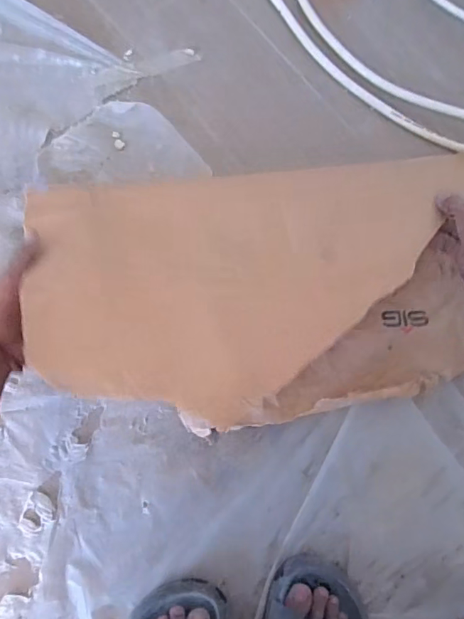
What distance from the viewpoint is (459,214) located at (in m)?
0.489

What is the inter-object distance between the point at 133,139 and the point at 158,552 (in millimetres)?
509

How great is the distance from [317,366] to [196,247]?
20.2 centimetres

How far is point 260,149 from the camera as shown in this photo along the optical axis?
61.5 cm

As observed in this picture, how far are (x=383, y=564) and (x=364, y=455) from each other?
0.129 m

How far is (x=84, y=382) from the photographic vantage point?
38.9 centimetres

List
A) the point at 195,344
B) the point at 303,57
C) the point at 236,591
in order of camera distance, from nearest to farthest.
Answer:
the point at 195,344, the point at 236,591, the point at 303,57

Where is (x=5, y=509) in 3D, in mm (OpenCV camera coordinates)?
(-263, 232, 493)

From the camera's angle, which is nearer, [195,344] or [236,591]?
[195,344]

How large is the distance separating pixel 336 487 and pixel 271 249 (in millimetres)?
289

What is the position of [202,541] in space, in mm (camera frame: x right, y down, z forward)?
(-35, 273, 504)

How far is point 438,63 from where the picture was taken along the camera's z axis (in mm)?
654

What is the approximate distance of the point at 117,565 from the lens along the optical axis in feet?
1.599

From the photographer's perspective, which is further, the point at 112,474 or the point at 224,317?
the point at 112,474

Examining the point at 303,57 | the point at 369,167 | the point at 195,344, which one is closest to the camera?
the point at 195,344

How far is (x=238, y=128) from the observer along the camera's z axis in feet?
2.023

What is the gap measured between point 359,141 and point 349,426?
0.375m

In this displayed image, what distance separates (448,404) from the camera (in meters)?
0.546

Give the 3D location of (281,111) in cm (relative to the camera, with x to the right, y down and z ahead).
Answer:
(6.5, -26.0, 62.5)

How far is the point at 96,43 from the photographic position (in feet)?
2.035

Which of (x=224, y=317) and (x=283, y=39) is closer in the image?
(x=224, y=317)

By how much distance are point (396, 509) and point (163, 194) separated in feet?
1.484

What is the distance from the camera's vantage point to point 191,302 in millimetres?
450
